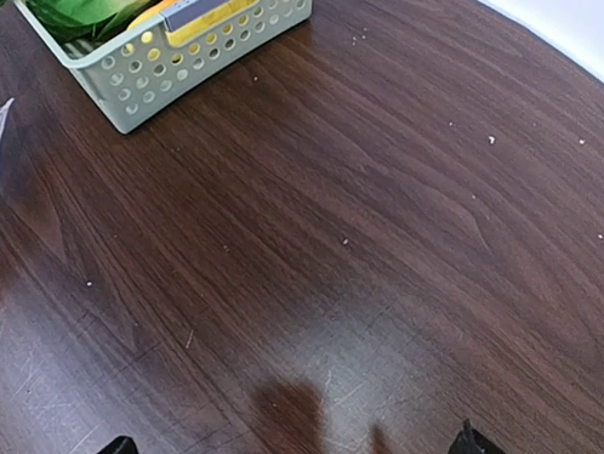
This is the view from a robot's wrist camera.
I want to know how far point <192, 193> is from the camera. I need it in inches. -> ~10.2 in
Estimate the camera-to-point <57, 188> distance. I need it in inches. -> ~10.5 in
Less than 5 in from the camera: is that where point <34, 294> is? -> no
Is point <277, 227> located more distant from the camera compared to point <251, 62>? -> no
